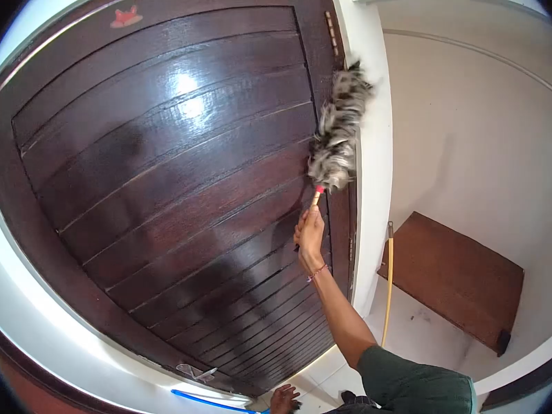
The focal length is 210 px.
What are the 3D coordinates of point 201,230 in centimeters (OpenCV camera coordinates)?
(-15.8, 4.9, 42.8)

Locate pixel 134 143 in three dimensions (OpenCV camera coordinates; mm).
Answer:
(-252, -111, 303)

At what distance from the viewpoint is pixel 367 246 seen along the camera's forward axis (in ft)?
2.758

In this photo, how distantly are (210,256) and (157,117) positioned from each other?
0.323m

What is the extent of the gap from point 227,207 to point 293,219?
0.194 meters

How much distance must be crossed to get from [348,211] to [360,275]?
427 mm

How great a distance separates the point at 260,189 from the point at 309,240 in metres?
0.156

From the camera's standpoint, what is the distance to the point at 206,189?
0.400 m

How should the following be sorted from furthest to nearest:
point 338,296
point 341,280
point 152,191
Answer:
1. point 341,280
2. point 338,296
3. point 152,191

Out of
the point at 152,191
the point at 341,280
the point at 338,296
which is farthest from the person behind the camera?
the point at 341,280

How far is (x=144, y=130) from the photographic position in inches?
11.65

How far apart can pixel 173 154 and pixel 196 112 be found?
0.278 feet

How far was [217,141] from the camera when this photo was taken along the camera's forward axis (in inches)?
14.79

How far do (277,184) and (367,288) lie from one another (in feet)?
3.147

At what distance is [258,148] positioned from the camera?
0.424 m

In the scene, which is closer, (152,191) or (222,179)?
(152,191)

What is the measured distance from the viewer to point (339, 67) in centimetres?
42.9

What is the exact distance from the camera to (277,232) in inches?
21.91

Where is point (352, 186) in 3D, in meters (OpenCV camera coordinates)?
(0.241, -0.066, 0.641)

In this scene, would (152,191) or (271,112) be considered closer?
(152,191)

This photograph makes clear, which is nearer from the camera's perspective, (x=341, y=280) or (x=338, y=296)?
(x=338, y=296)

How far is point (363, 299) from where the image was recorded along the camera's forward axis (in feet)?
3.707

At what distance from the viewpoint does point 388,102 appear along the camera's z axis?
56.6 centimetres
